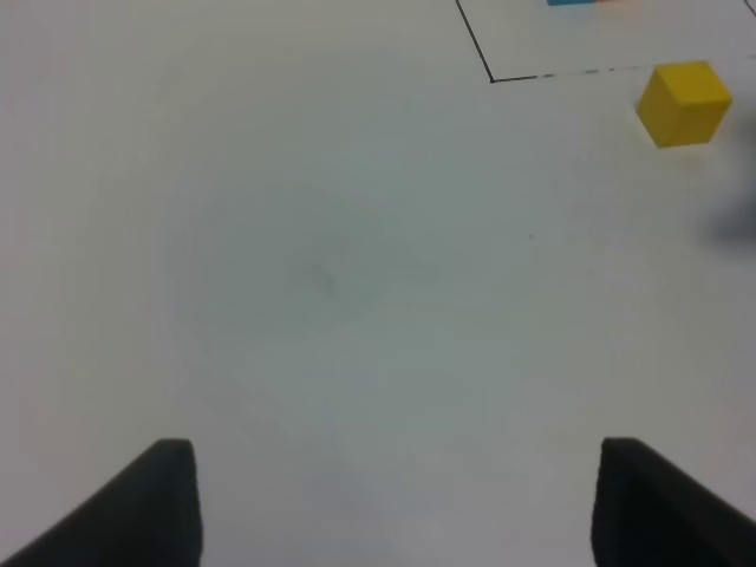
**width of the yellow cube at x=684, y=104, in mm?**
60

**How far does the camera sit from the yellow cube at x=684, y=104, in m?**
0.449

